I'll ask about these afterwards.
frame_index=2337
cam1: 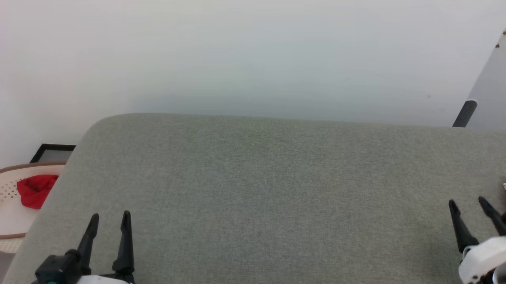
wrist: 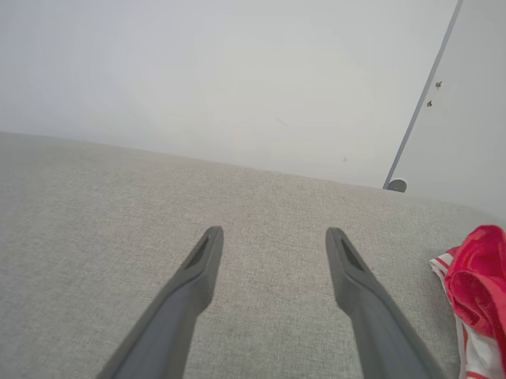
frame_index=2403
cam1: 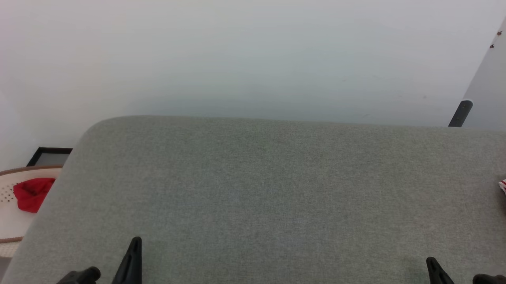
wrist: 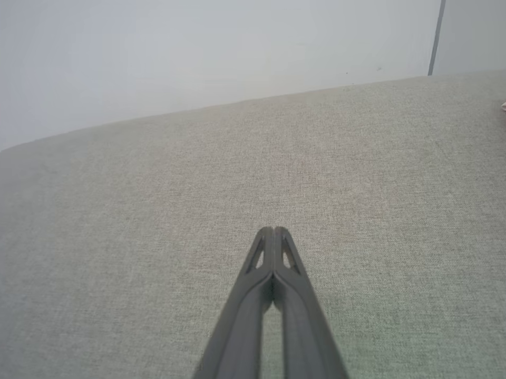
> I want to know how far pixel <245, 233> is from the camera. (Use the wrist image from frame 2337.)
26.8cm
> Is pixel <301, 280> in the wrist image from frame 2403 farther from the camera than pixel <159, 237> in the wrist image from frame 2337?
nope
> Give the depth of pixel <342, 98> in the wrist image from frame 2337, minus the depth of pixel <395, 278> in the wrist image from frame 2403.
35.0cm
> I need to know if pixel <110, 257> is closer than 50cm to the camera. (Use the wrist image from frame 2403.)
yep
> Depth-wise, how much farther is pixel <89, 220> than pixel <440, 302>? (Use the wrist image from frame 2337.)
5.0cm
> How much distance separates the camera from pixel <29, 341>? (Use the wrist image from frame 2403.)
18.0cm
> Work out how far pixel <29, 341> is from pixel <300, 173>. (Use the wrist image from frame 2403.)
23.2cm
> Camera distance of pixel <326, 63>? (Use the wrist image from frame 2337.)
46.6cm
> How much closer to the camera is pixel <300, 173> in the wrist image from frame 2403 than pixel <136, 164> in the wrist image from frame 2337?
15.8cm
